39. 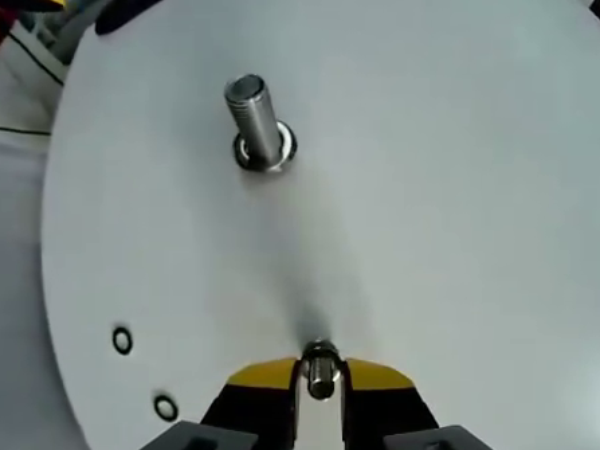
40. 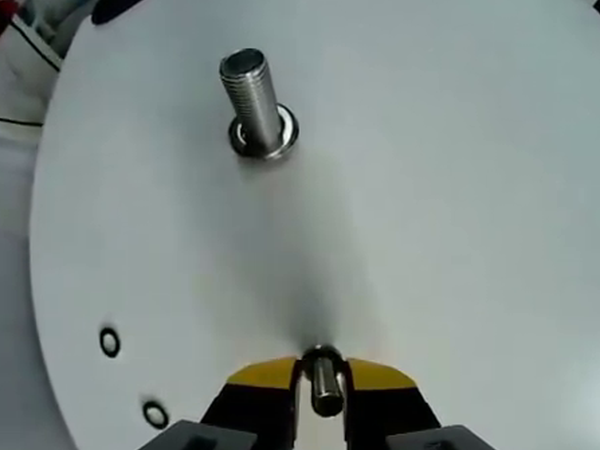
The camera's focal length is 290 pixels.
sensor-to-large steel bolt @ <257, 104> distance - 11 cm
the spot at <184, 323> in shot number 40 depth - 14 cm
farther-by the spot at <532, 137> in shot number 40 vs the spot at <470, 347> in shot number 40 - 3 cm
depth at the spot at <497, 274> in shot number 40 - 13 cm
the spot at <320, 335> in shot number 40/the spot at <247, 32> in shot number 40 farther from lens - the spot at <247, 32> in shot number 40
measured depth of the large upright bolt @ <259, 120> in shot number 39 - 12 cm
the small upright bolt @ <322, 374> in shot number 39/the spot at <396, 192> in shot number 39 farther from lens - the spot at <396, 192> in shot number 39
